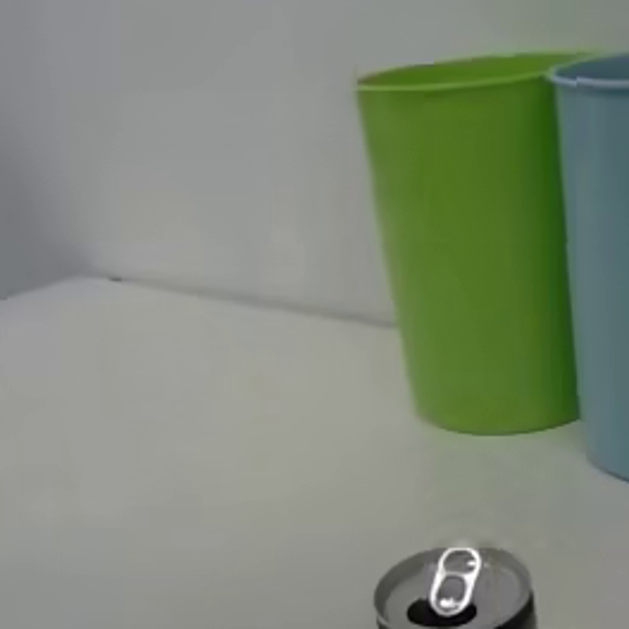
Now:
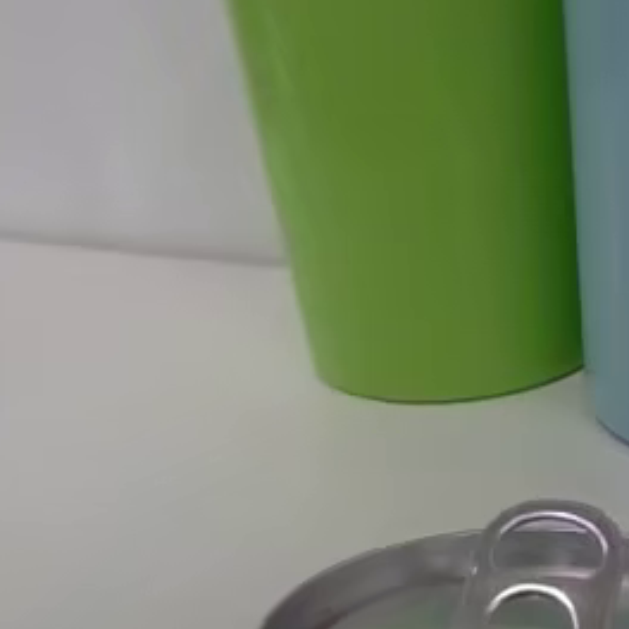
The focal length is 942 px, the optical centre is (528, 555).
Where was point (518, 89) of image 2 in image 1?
[542, 251]
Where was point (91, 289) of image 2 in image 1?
[264, 338]
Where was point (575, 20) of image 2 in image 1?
[568, 225]
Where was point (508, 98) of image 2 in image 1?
[536, 256]
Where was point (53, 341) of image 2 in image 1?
[242, 377]
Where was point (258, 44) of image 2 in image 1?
[391, 218]
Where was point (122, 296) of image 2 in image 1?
[286, 345]
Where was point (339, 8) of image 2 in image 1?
[439, 205]
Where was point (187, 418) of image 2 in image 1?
[332, 435]
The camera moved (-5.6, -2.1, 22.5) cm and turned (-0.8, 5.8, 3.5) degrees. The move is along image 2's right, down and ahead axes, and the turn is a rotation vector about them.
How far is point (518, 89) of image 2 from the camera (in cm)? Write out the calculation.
Match in image 1: (542, 251)
Lens distortion: small
With the camera's turn undone = (542, 251) rotated by (0.8, -5.8, -3.5) degrees = (427, 238)
Parallax in y = 238 - 89 = 149 px
Pixels from centre = 238 - 555 = -317 px
Depth = (focal length * move down - pixels from centre * move ahead) / parallax = (942 * (-2.1) - (-317) * 22.5) / 149 = (-1978.2 - (-7132.5)) / 149 = 5154.3 / 149 = 34.6 cm
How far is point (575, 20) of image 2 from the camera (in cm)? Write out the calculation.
Match in image 1: (568, 225)
Lens distortion: too large to triangulate
Depth by eye: about 29.4 cm
